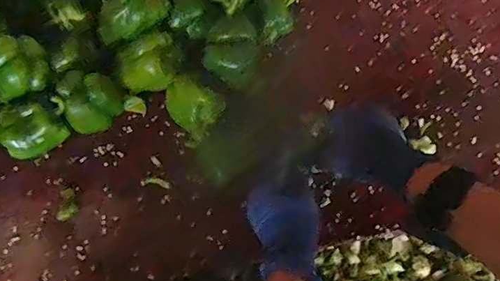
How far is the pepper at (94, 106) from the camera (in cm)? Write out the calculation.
Endpoints: (57, 102), (123, 103)
Real span ≈ 8.2 cm
Span in pixels = √((123 − 57)² + (103 − 102)²) = 66 px
Focal length ≈ 420 px
Depth = focal length × real span ÷ span in pixels = 420 × 8.2 ÷ 66 = 52.2 cm
